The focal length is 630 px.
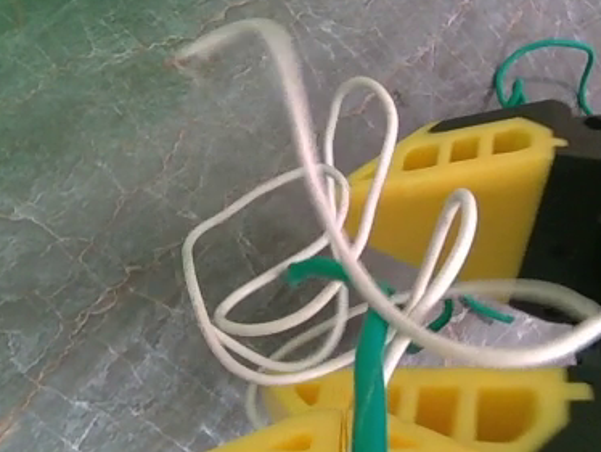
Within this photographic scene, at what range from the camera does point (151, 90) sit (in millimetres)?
200

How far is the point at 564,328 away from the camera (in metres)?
0.27

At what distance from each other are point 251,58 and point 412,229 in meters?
0.09

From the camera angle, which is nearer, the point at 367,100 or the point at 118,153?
the point at 118,153

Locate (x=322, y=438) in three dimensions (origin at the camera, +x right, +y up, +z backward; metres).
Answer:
(0.003, -0.027, -0.081)

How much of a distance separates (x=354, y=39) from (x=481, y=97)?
7.0cm

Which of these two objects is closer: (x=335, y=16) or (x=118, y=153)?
(x=118, y=153)

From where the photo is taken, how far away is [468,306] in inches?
9.80

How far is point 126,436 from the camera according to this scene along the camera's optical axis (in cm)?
17.6

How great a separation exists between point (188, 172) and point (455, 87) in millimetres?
132

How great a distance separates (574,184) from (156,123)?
124mm

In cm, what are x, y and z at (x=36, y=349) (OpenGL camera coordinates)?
(-6.9, -3.2, -16.9)

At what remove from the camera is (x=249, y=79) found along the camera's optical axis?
8.63 inches

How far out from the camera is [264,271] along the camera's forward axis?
0.21 metres

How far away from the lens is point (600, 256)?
0.17 metres

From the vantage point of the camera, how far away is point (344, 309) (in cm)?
21.7

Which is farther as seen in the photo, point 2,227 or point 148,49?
point 148,49

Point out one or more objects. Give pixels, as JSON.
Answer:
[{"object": "green wire", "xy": [373, 414]}]
